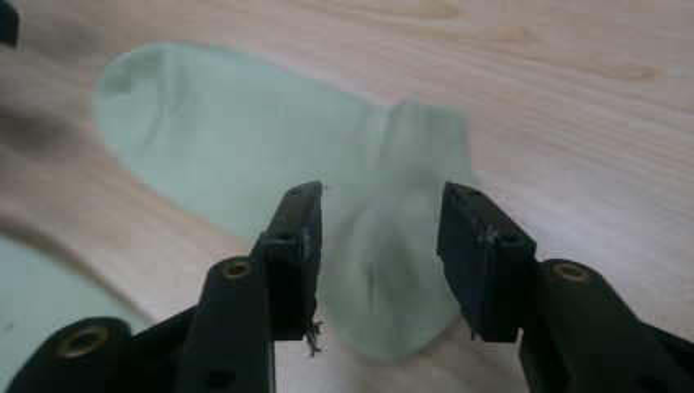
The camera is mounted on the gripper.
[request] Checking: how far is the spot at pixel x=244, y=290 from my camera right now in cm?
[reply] 6.6
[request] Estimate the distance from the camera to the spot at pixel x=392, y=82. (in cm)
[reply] 15.9
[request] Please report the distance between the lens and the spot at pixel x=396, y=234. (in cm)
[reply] 14.0
